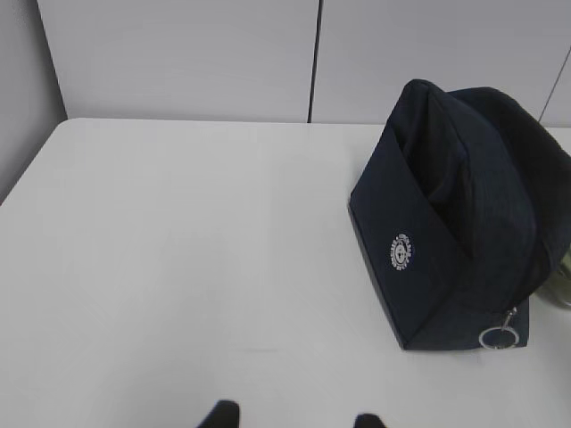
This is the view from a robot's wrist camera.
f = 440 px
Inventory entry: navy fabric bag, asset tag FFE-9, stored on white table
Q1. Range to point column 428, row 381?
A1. roughly 36 cm

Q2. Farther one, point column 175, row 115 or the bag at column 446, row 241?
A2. point column 175, row 115

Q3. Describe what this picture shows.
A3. A dark navy fabric bag with a round white emblem and a metal ring sits on the right side of a white surface, with two dark gripper tips at the bottom edge.

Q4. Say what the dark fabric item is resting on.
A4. A white surface

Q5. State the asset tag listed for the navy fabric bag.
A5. FFE-9

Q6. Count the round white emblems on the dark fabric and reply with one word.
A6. One

